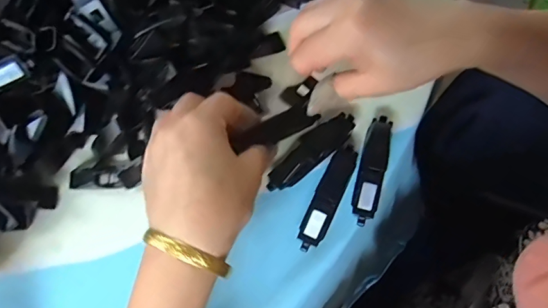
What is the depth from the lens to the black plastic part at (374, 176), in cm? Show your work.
Edge pixels: (384, 115), (360, 226)
Actual size across the line of sight ≈ 8.2 cm
Apparent size = √((384 − 360)² + (226 − 115)²) = 114 px
Focal length ≈ 430 px
Depth = focal length × actual size ÷ apparent size = 430 × 8.2 ÷ 114 = 30.9 cm
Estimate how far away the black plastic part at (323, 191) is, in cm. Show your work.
Edge pixels: (350, 144), (303, 251)
Actual size across the line of sight ≈ 8.3 cm
Apparent size = √((350 − 303)² + (251 − 144)²) = 117 px
Depth = focal length × actual size ÷ apparent size = 430 × 8.3 ÷ 117 = 30.5 cm
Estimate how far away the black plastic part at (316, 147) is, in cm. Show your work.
Edge pixels: (266, 186), (353, 116)
Actual size across the line of sight ≈ 8.4 cm
Apparent size = √((353 − 266)² + (186 − 116)²) = 112 px
Depth = focal length × actual size ÷ apparent size = 430 × 8.4 ÷ 112 = 32.2 cm
